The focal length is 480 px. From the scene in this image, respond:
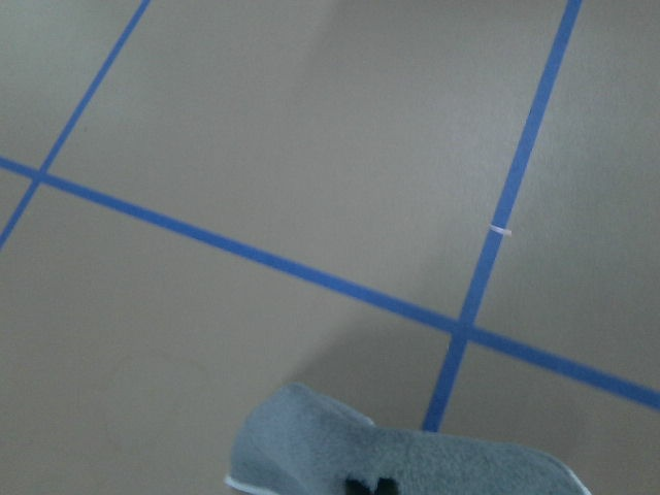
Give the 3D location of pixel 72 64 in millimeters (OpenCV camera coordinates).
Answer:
(-264, -185, 485)

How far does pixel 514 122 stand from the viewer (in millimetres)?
349

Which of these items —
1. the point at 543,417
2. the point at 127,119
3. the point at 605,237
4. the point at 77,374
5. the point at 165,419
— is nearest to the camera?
the point at 543,417

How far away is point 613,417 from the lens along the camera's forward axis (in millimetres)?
274

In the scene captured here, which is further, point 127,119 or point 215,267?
point 127,119

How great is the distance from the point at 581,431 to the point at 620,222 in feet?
0.44

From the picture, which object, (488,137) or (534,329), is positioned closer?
(534,329)

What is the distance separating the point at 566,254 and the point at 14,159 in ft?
1.61

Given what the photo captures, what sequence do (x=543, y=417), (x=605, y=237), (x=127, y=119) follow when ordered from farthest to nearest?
(x=127, y=119)
(x=605, y=237)
(x=543, y=417)

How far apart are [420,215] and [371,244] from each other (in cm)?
4.1

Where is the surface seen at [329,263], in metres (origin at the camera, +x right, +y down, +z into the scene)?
(-0.001, 0.013, 0.346)

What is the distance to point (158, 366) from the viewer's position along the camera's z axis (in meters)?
0.35

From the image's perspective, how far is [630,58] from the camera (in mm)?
344

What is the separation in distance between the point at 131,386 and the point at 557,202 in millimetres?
329

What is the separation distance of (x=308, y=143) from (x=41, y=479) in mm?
318

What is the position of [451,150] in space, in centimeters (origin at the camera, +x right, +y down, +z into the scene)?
(8.9, -7.1, 35.3)

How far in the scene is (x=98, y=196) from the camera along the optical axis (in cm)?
41.8

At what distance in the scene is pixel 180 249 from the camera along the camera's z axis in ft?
1.25

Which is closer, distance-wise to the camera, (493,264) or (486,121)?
(493,264)

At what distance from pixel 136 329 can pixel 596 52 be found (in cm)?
40.3

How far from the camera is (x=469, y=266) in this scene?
322mm

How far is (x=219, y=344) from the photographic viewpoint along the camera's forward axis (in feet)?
1.13

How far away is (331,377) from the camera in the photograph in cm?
31.8
